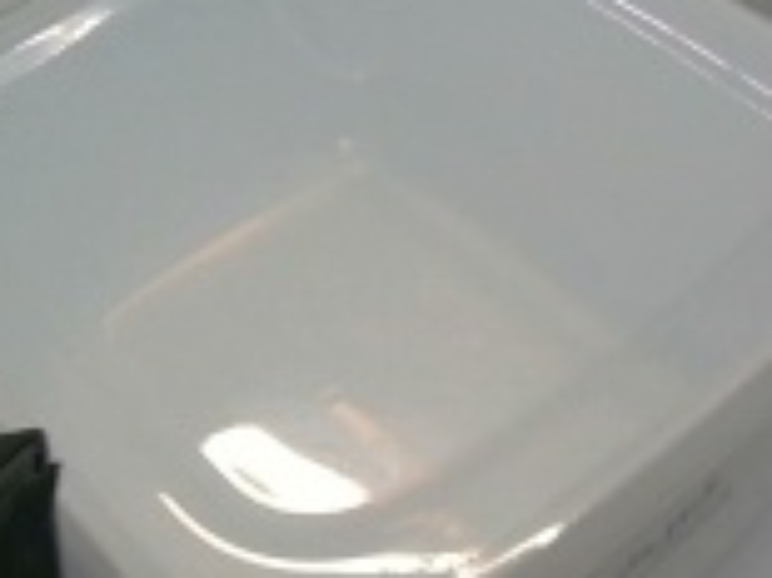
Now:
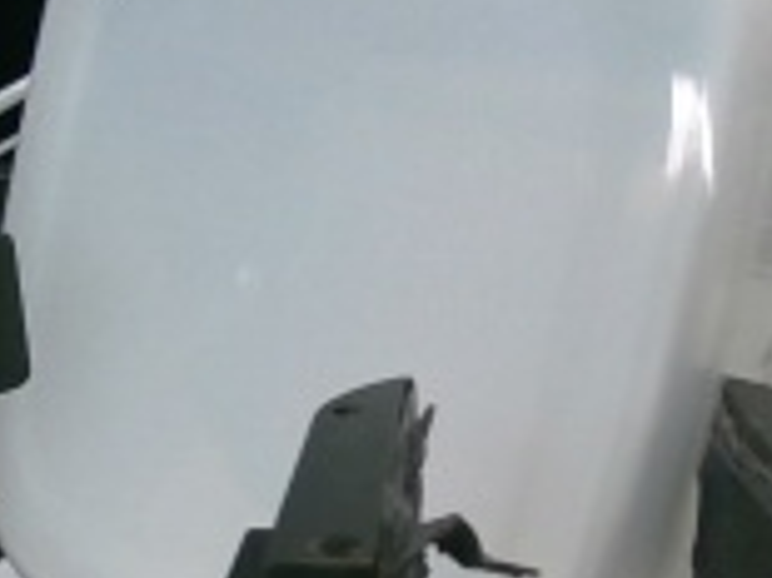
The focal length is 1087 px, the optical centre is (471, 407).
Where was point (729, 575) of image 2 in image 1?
on the gripper
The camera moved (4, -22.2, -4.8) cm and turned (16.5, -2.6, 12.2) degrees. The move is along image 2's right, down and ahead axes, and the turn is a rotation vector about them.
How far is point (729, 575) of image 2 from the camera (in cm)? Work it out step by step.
In image 1: it moves with the camera, so can't triangulate
Depth by eye ~ 9.6 cm
